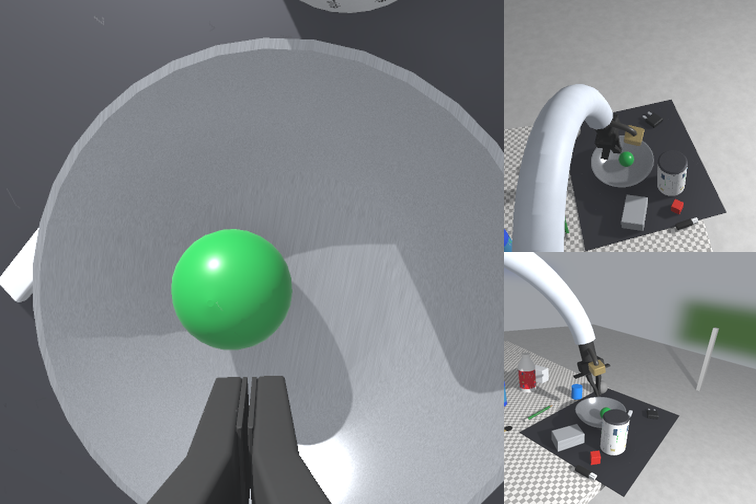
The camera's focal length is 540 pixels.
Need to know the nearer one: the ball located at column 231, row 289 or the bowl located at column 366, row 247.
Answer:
The ball
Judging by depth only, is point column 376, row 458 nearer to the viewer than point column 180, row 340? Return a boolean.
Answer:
True
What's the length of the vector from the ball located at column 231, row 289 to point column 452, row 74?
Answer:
4 inches
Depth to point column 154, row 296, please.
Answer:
9 inches
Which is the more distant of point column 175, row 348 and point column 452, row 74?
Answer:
Point column 175, row 348
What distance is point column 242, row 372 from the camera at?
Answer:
9 inches
